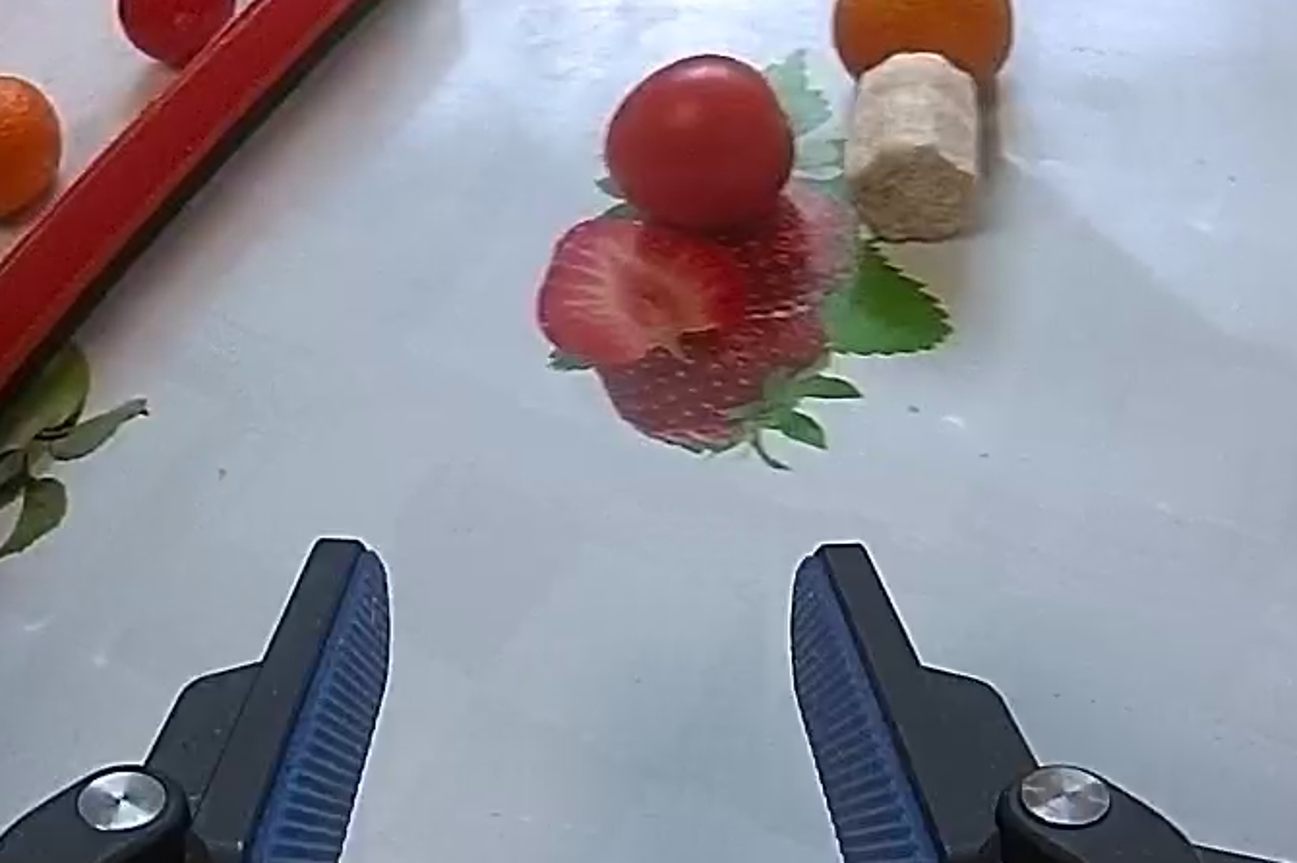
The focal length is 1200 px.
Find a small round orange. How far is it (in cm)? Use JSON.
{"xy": [924, 6], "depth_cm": 21.4}
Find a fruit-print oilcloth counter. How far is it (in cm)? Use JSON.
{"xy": [1230, 484], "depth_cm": 16.4}
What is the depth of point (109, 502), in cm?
21.6
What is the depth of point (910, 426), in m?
0.187
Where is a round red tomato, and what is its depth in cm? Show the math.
Position in the image: (701, 142)
Endpoints: (604, 144), (794, 144)
Apparent size = 794 − 604 = 190 px
Real size ≈ 3.4 cm
Distance = focal length × real size ÷ apparent size = 1200 × 3.4 ÷ 190 = 21.5 cm
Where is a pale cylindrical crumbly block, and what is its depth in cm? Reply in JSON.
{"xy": [914, 151], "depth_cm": 19.6}
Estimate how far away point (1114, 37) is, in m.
0.233
